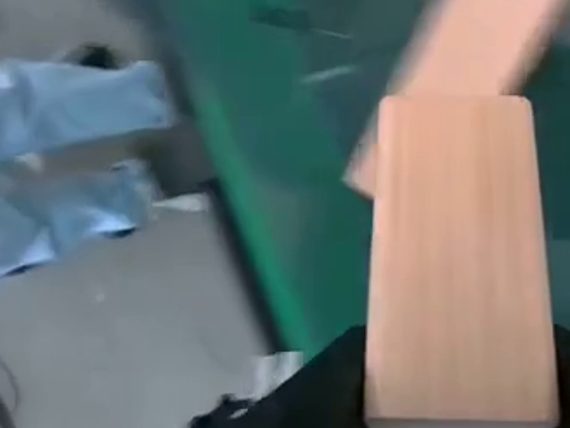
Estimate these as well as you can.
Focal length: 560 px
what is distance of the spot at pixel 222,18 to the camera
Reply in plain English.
21.8 centimetres from the camera.
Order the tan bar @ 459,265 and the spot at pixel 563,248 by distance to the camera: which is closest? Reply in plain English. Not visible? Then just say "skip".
That would be the tan bar @ 459,265.
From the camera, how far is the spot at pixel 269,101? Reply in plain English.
21.5 centimetres.
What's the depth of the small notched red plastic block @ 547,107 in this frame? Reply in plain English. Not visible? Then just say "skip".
skip
